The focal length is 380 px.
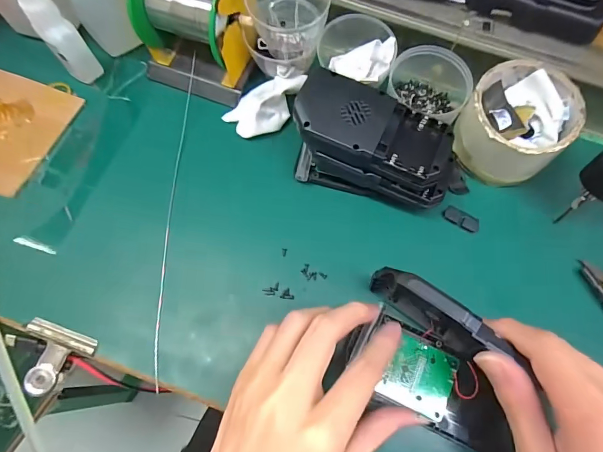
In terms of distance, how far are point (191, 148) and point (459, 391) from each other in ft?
0.908

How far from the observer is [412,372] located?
259 mm

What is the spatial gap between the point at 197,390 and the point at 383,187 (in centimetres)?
19.8

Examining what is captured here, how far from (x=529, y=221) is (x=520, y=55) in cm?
13.3

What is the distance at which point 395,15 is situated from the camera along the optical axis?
0.311 m

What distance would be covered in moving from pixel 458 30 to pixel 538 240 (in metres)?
0.183

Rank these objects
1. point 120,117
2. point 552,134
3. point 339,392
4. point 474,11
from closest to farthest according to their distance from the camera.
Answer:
point 339,392, point 552,134, point 474,11, point 120,117

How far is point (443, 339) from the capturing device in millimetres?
264

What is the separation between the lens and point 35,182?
326 millimetres

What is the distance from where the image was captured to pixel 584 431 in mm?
172

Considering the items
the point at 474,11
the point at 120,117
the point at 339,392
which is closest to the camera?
the point at 339,392

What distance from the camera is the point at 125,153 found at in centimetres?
34.0

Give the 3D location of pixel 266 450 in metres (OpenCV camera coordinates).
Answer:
(-0.017, 0.114, 0.197)

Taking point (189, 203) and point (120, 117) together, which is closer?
point (189, 203)

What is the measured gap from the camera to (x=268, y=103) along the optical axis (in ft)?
1.055

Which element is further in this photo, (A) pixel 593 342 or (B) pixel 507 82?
(B) pixel 507 82

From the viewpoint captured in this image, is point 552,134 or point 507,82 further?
point 507,82

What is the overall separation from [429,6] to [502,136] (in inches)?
5.20

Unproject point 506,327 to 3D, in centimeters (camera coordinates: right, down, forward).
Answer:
(11.9, 5.8, 21.3)

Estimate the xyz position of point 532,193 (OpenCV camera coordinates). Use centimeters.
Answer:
(19.6, -2.8, 31.2)

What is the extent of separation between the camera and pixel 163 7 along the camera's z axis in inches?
12.25

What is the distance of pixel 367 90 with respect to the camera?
0.919ft

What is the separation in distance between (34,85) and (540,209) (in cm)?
45.1
